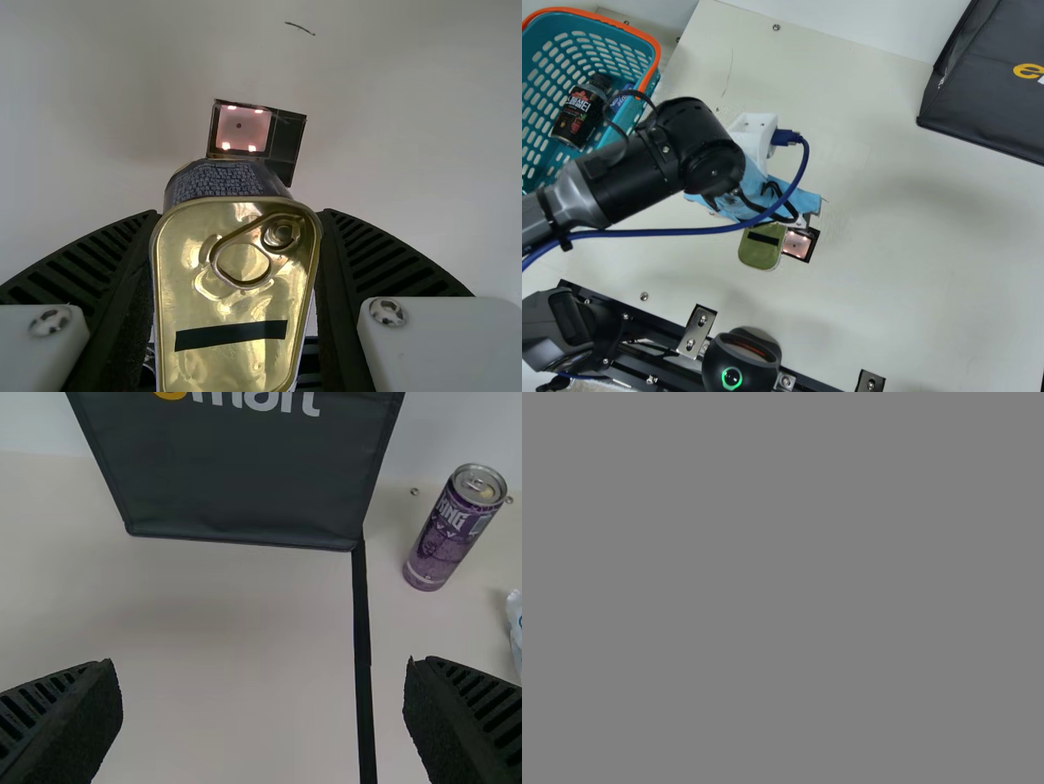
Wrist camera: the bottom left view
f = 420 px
[request] I'm wondering whether the purple can @ (452, 528) is less wide than 76 millimeters.
[a] Yes
[b] No
[reply] [a]
[request] What is the true length of the purple can @ (452, 528), not its size in pixels?
[a] 157 millimeters
[b] 328 millimeters
[reply] [a]
